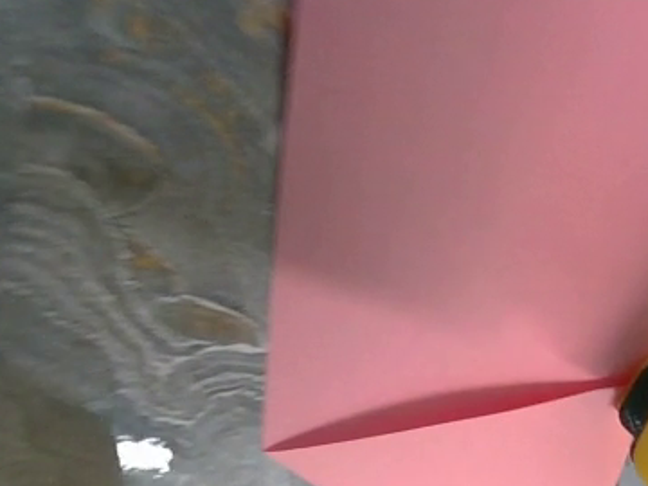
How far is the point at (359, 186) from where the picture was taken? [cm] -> 10.1
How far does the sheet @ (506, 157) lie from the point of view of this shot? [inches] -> 4.5
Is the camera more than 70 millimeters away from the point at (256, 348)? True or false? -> True.
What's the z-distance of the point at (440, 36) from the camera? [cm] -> 10.0
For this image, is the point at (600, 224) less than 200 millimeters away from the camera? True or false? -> True.
